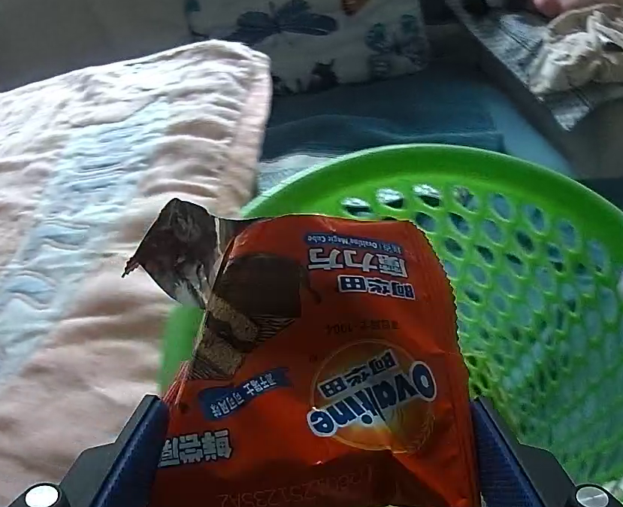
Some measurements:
So how far away from us is the spot at pixel column 558, row 342 in this picture? Give it in centimeters. Spell it out.
Answer: twenty-nine centimetres
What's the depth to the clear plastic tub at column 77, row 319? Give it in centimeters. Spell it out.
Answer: not in view
